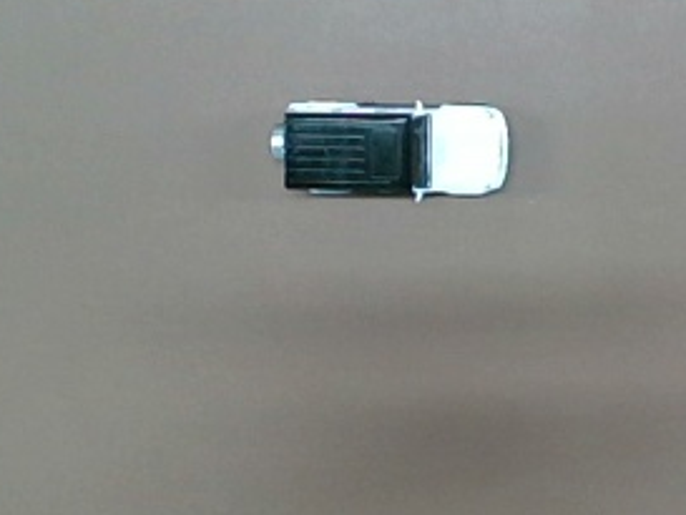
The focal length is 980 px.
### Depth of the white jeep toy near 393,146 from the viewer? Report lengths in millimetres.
544 mm.

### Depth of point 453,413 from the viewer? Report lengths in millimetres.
607 mm.

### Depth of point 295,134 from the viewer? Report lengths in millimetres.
549 mm.

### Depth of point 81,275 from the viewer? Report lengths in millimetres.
634 mm.

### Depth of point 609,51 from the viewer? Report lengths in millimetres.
549 mm.

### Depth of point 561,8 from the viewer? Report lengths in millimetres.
550 mm.

